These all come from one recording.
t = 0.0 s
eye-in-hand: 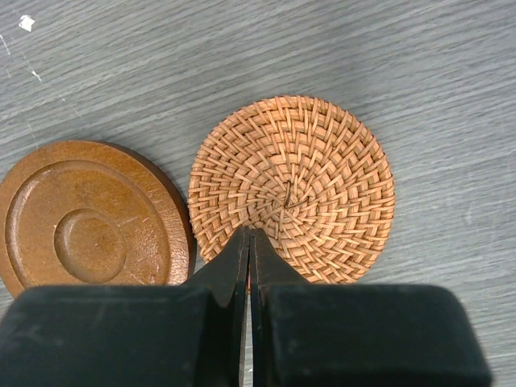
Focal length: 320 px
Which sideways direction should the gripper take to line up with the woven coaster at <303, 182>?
right
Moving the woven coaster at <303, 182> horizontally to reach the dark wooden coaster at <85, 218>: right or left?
left
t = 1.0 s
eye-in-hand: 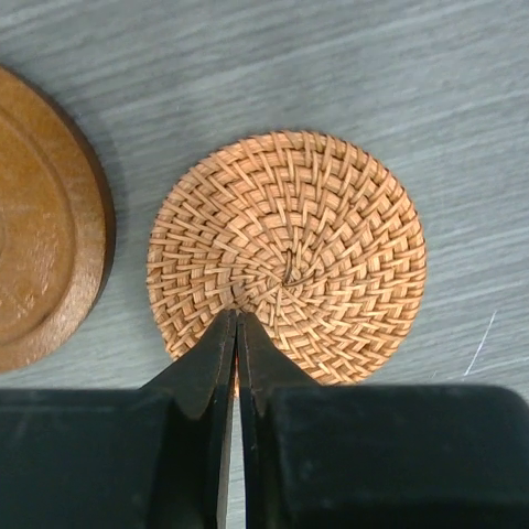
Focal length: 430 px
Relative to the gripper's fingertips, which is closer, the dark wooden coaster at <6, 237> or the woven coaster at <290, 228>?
the woven coaster
